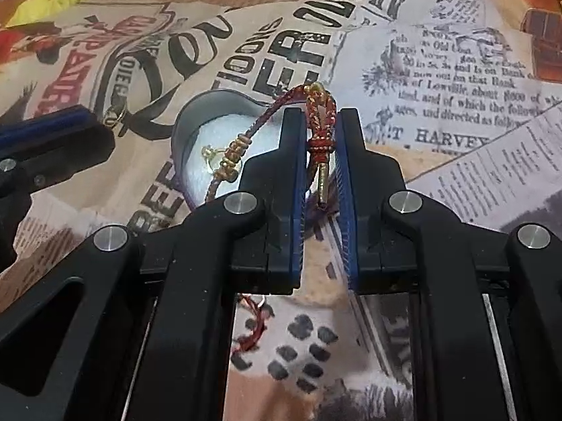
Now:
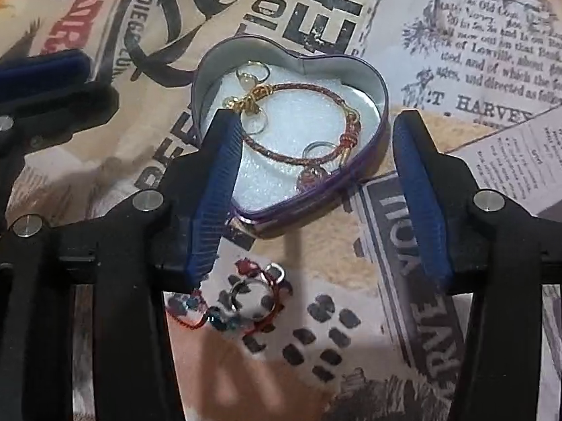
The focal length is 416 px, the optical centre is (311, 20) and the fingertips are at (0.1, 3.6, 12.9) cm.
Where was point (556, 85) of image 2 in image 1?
[512, 110]
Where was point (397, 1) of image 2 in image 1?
[356, 49]
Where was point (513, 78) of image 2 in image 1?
[469, 108]
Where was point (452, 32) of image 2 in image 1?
[408, 72]
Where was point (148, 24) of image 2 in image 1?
[132, 86]
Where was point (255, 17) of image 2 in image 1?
[227, 74]
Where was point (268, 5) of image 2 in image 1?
[238, 62]
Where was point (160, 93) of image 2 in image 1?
[145, 145]
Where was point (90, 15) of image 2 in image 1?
[78, 80]
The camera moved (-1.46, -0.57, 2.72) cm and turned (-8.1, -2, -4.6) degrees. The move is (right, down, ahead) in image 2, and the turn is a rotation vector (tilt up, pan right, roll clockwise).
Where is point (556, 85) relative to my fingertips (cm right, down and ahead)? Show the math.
In image 1: (512, 110)
Lens distortion: too large to triangulate
Estimated depth ≈ 22.6 cm
Right of the camera ≈ 15.4 cm
Down from the camera ≈ 4.1 cm
Offset = (right, down, depth) - fingertips = (15.4, 4.1, 22.6) - (0.1, 3.6, 12.9) = (15.3, 0.5, 9.7) cm
Between the fingers? no
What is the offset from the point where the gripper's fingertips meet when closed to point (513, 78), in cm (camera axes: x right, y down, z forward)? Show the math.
In image 1: (469, 108)
Lens distortion: too large to triangulate
Estimated depth ≈ 23.3 cm
Right of the camera ≈ 12.5 cm
Down from the camera ≈ 3.6 cm
Offset = (right, down, depth) - fingertips = (12.5, 3.6, 23.3) - (0.1, 3.6, 12.9) = (12.4, 0.0, 10.4) cm
Between the fingers? no
